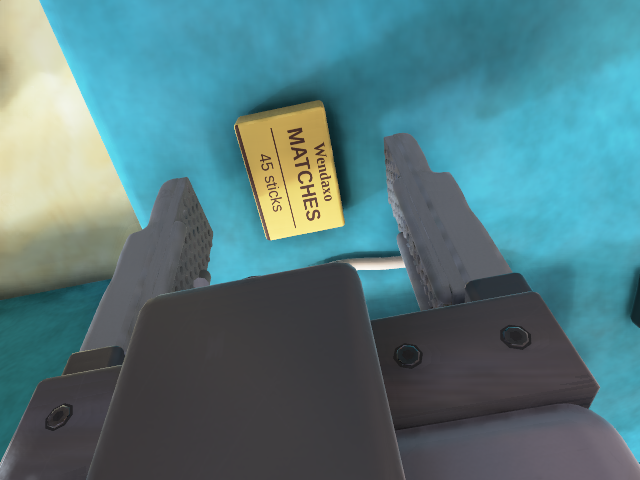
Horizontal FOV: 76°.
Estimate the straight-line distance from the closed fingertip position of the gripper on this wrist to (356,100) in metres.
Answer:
0.048

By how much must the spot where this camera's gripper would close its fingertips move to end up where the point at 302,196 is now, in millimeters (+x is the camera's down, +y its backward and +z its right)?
(1, -17, 3)

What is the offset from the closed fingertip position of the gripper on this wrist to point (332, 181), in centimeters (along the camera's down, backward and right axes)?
(-0.5, -1.5, 1.6)

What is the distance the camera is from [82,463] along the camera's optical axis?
0.064 metres

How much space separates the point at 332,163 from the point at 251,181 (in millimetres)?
34

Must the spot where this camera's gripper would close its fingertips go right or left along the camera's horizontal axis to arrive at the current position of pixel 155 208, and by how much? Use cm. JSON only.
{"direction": "left", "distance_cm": 4.4}

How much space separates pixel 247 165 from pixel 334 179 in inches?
1.42

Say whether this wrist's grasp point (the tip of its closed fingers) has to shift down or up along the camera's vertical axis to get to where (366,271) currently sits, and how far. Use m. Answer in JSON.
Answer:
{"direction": "down", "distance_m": 0.036}

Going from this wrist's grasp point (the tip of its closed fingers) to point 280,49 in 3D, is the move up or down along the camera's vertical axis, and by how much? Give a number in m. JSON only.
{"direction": "up", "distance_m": 0.054}

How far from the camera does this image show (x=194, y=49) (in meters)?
0.159

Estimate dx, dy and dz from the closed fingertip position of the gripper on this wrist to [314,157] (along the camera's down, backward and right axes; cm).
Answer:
(-1.4, -1.0, 0.8)

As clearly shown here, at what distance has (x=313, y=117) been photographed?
15.9 cm

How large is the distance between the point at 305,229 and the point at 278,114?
0.050 meters

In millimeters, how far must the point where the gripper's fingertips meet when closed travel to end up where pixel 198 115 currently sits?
53

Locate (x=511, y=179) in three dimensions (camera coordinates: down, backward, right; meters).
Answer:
(-0.028, -0.192, 0.090)

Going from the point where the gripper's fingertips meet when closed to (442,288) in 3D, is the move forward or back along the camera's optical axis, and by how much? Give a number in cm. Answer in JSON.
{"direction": "back", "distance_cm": 6.5}

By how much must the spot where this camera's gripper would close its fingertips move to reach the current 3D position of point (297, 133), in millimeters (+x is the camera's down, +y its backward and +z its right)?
(-22, -5, 2)

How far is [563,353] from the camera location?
0.064m

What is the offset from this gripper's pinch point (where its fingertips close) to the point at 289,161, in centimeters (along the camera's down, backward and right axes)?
(-1.2, -1.0, -0.2)

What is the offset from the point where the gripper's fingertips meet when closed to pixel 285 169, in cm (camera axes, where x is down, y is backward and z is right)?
(-0.9, -1.1, -0.4)
